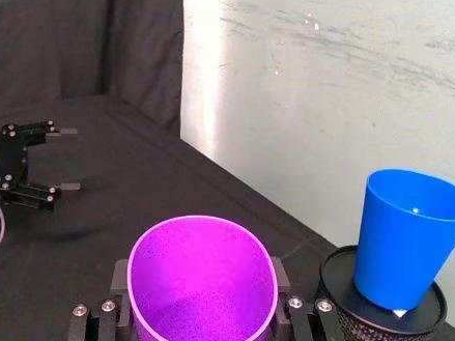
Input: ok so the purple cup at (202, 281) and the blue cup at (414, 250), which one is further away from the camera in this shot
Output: the blue cup
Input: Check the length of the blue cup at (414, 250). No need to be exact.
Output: approximately 10 cm
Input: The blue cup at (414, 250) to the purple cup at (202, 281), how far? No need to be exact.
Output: approximately 15 cm
